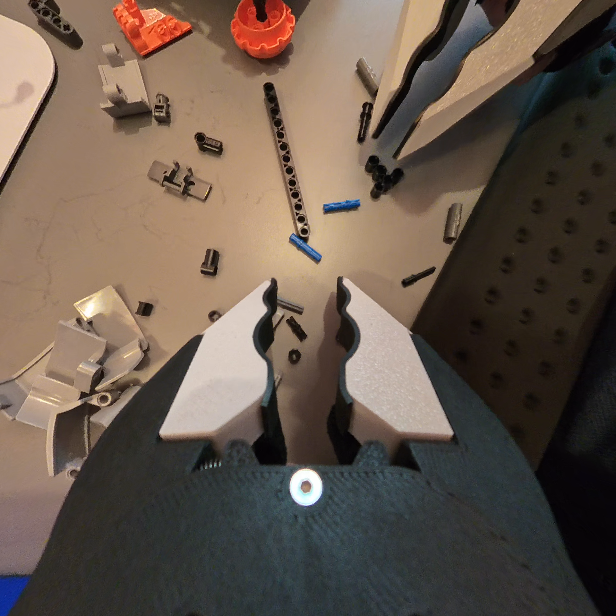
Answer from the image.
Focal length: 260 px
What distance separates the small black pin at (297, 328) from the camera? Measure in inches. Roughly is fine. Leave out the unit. 6
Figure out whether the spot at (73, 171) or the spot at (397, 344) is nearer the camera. spot at (397, 344)
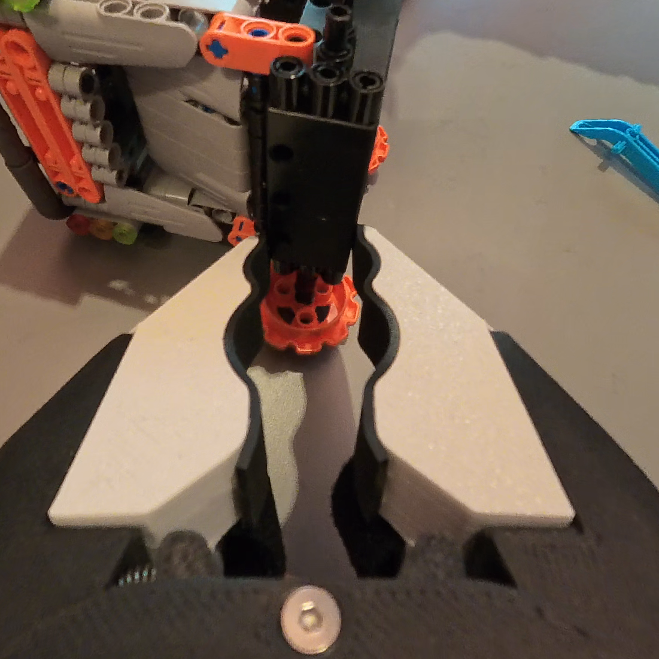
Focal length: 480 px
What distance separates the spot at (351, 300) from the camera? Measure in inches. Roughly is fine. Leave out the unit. 7
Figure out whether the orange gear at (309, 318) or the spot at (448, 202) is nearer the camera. orange gear at (309, 318)
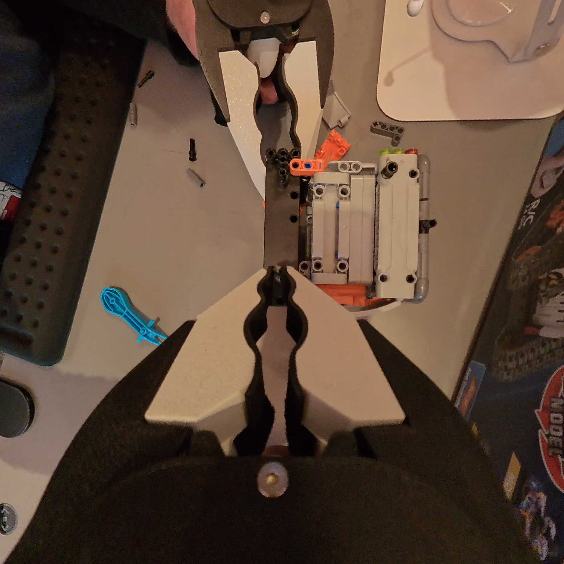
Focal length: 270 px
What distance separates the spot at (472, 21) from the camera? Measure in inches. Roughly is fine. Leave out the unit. 10
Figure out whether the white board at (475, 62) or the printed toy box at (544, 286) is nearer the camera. printed toy box
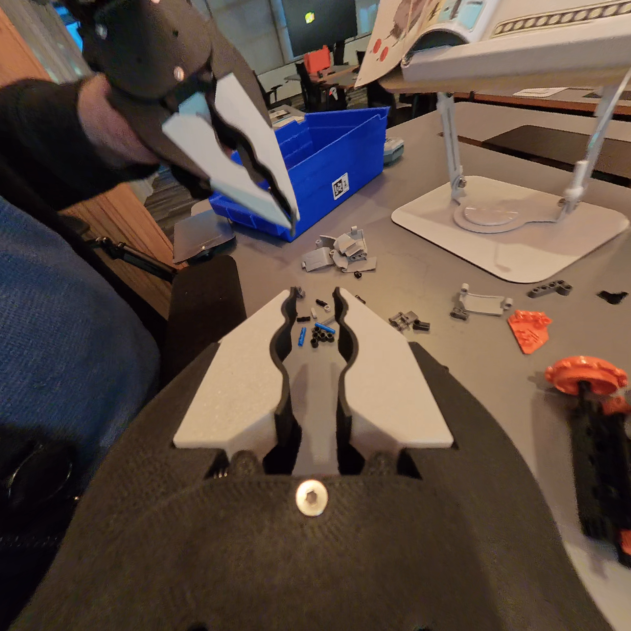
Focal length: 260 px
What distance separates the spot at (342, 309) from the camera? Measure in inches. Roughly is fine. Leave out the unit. 5
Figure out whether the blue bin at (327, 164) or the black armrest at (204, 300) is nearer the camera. black armrest
